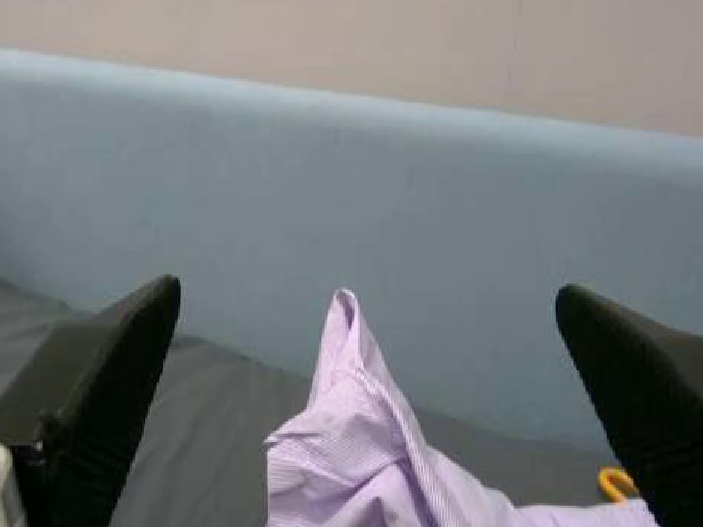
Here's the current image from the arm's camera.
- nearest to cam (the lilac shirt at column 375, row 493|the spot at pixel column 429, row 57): The lilac shirt at column 375, row 493
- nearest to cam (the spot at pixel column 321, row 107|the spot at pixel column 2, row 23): The spot at pixel column 321, row 107
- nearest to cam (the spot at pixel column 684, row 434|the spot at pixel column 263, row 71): The spot at pixel column 684, row 434
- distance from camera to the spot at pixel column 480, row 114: 80 cm
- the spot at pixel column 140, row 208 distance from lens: 91 cm
